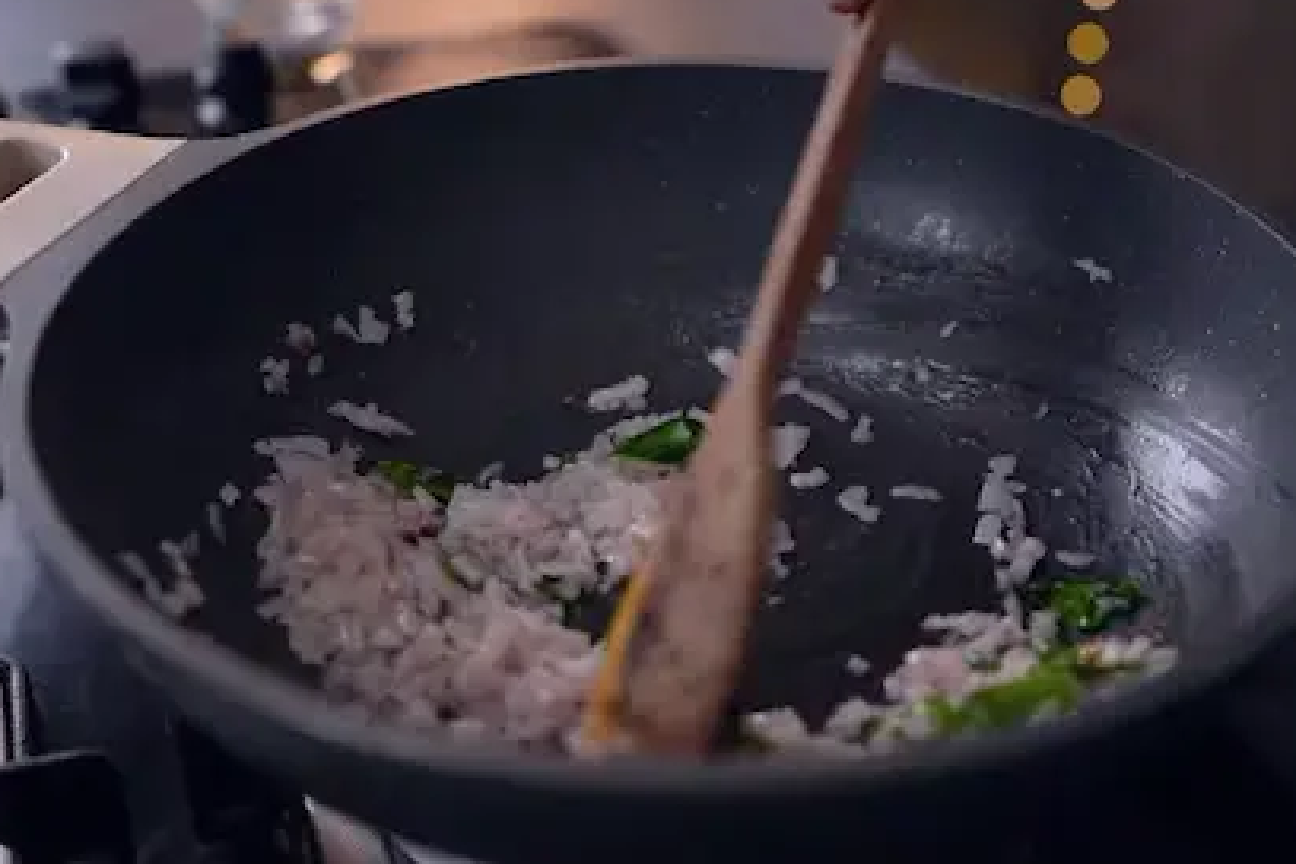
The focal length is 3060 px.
- How far does the camera sit from the stove knob at column 233, row 90 in cm?
- The camera is 121.7 cm from the stove knob at column 233, row 90.
- How far does the camera sit from the wooden spatula in cm?
- The camera is 89.9 cm from the wooden spatula.
- How far does the camera sit from the spot at column 1078, row 176 in cm?
- The camera is 102.4 cm from the spot at column 1078, row 176.
- How far does the camera sit from the spot at column 312, row 312 in cm?
- The camera is 105.4 cm from the spot at column 312, row 312.
- How far does the camera sit from the spot at column 910, row 608 in cm?
- The camera is 97.9 cm from the spot at column 910, row 608.
- How far does the camera sit from the spot at column 500, row 138 in cm?
- The camera is 107.3 cm from the spot at column 500, row 138.
- From the wooden spatula at column 735, row 465, how far is the stove knob at column 233, row 90 in cm?
- roughly 39.7 cm
- Using depth, how far is the spot at column 910, row 608 from the spot at column 500, row 138 in cm?
- Roughly 22.9 cm.
